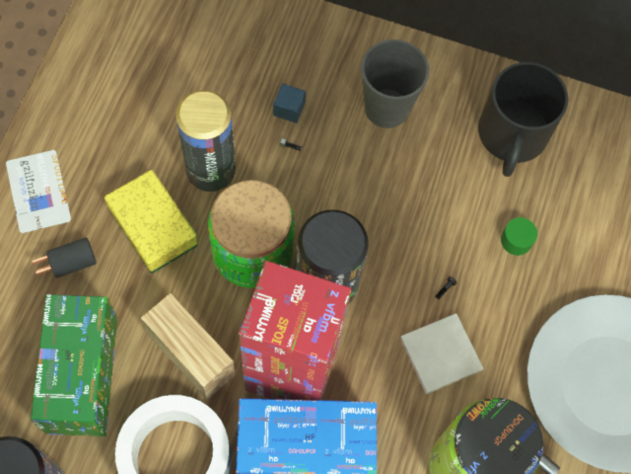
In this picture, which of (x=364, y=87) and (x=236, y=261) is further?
(x=364, y=87)

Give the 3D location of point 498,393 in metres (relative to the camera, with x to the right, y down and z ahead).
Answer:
(0.184, 0.157, 1.046)

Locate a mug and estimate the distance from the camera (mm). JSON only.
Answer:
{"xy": [525, 106], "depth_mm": 1161}

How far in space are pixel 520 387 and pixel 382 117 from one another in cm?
31.9

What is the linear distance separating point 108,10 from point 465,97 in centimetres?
41.9

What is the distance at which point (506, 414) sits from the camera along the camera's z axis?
0.886 m

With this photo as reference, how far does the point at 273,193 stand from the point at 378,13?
0.529 m

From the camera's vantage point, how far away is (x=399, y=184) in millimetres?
1125

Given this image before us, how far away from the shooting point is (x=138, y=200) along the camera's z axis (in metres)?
1.071

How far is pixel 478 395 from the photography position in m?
1.045

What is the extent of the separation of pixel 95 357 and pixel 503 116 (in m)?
0.475

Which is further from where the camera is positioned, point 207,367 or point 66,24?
point 66,24

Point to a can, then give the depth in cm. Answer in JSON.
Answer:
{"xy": [333, 248], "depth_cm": 96.5}

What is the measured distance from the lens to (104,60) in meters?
1.166

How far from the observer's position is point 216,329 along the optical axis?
105.9 centimetres

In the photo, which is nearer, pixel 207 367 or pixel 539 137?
pixel 207 367

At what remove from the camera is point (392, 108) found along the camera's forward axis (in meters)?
1.090

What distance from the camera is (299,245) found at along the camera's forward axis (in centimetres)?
96.8

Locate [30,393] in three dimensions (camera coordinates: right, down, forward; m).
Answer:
(-0.282, 0.155, 1.028)
